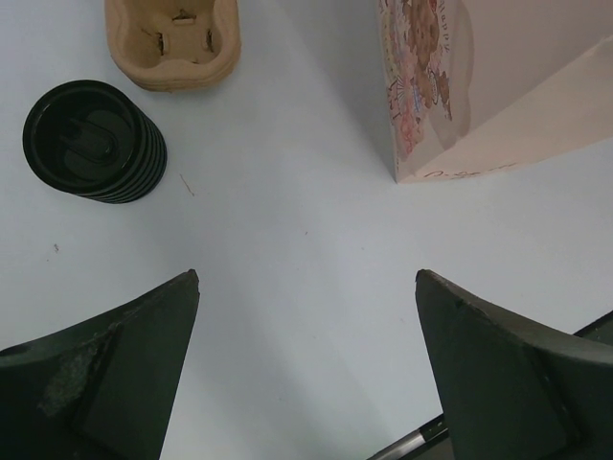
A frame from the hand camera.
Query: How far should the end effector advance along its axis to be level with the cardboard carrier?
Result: 0.273 m
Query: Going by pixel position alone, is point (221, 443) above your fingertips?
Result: no
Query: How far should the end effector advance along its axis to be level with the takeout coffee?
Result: 0.169 m
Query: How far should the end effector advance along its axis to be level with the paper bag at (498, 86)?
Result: 0.063 m
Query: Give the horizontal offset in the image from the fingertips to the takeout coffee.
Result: 0.174 m left
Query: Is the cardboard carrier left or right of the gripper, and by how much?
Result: 0.124 m left
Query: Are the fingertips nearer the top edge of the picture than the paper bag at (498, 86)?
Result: no
